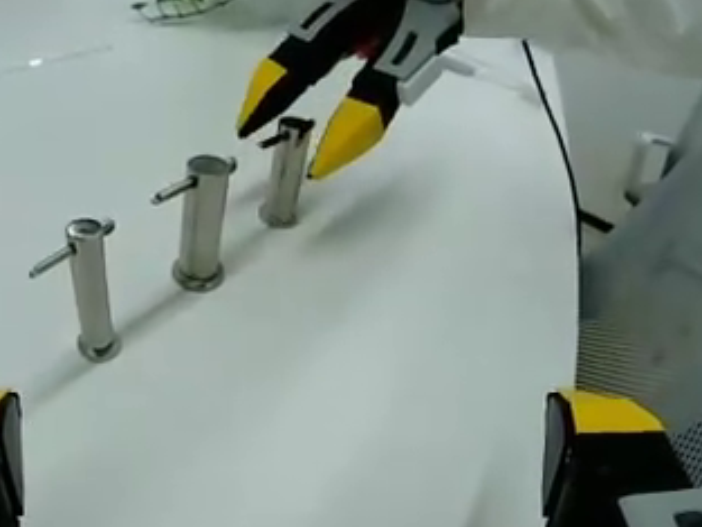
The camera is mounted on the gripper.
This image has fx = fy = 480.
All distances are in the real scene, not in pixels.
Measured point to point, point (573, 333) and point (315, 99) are 35.6 cm apart.
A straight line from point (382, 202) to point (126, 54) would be 38.1 cm long.
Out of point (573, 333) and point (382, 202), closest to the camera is point (573, 333).
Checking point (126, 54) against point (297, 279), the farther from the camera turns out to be point (126, 54).
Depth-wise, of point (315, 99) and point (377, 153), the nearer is point (377, 153).
